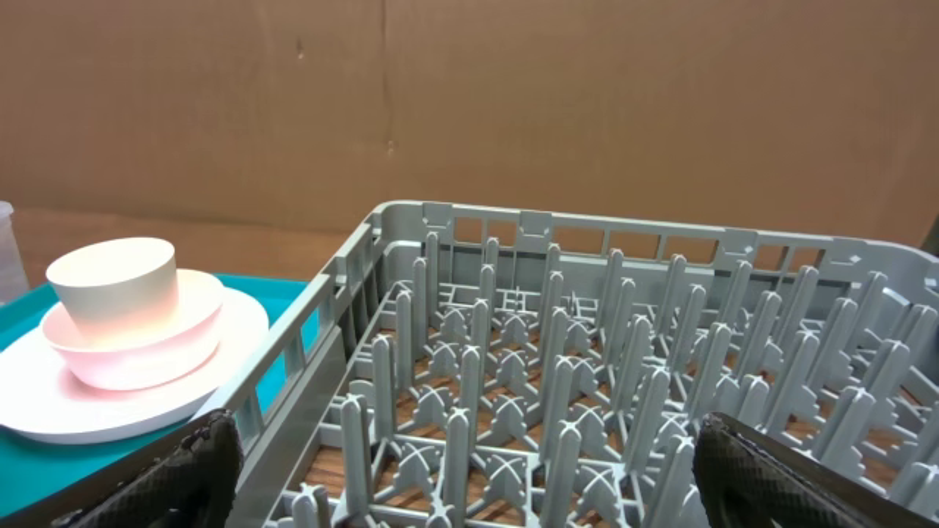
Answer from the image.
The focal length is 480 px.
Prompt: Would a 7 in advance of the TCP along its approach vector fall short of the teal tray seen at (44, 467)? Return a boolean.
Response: false

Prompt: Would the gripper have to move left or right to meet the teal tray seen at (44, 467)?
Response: left

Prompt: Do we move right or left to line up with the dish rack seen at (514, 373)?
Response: right

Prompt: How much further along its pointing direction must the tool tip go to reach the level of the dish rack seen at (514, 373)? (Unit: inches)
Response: 8.8 in

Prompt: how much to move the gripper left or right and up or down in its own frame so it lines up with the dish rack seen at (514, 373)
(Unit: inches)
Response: 1.4 in to the right / 6.2 in down

